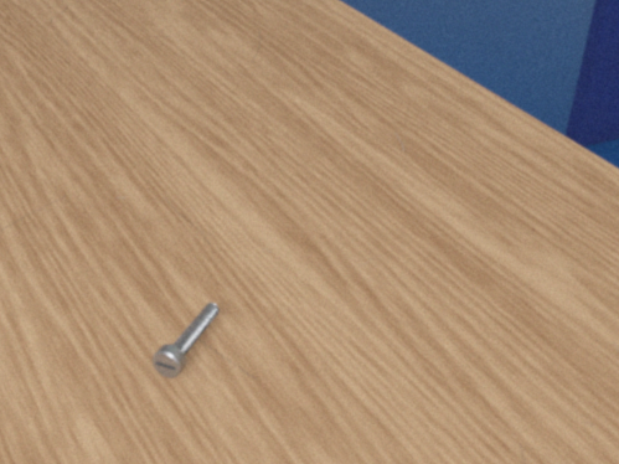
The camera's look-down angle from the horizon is 31 degrees.
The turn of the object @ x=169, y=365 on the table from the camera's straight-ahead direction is 19 degrees.
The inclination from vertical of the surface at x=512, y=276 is 90 degrees.
